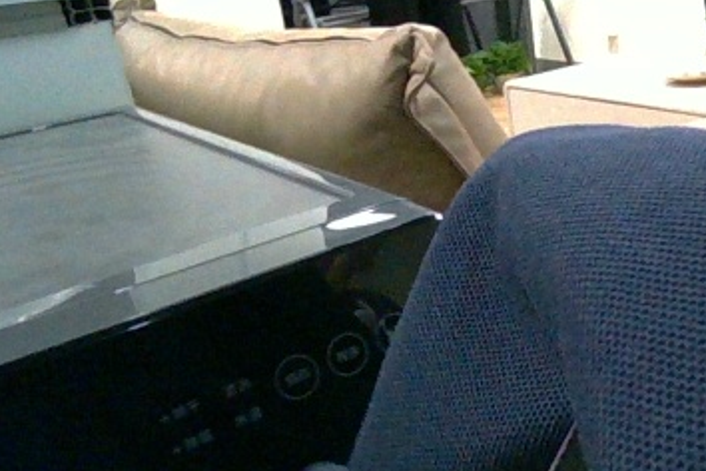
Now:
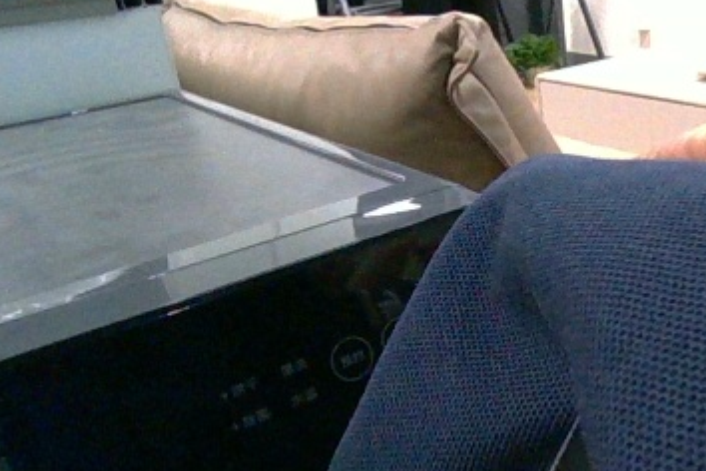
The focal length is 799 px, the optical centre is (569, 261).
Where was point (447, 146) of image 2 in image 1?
[407, 158]
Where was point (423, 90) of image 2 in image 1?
[381, 102]
